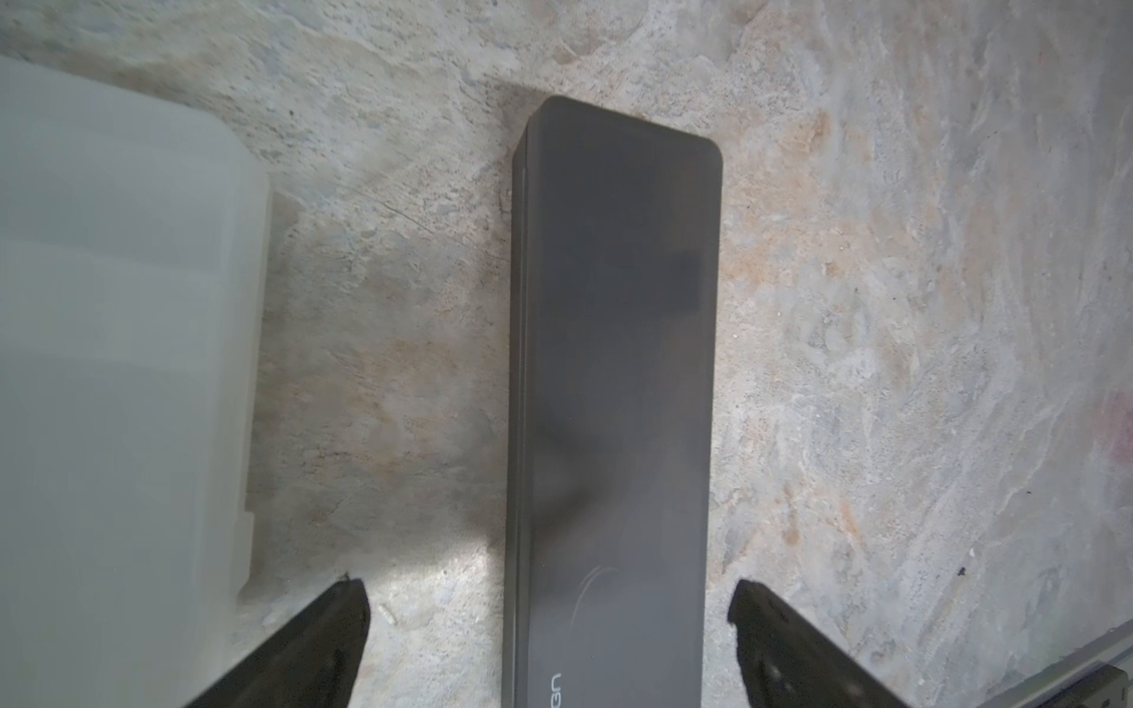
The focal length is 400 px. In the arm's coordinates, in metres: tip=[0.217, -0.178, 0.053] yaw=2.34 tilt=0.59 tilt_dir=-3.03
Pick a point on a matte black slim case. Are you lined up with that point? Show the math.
Matte black slim case: at (615, 183)
Where the gripper would land: (527, 550)
Error right in the picture: about 0.027 m
Error up in the picture: about 0.102 m
Picture right, in the arm's axes = (cos(yaw), sin(yaw)) = (cos(2.34), sin(2.34)) = (-0.696, 0.718)
Picture up, in the arm's axes = (-sin(yaw), cos(yaw)) = (-0.718, -0.696)
Move = error right * picture right + error up * picture up = 0.027 * (-0.696, 0.718) + 0.102 * (-0.718, -0.696) = (-0.092, -0.052) m
Goal = tip + move = (0.217, -0.178) + (-0.092, -0.052) = (0.125, -0.230) m
Length of the move = sqrt((-0.092)^2 + (-0.052)^2) = 0.106 m
Lined up (within 0.02 m)? 0.106 >= 0.02, so no
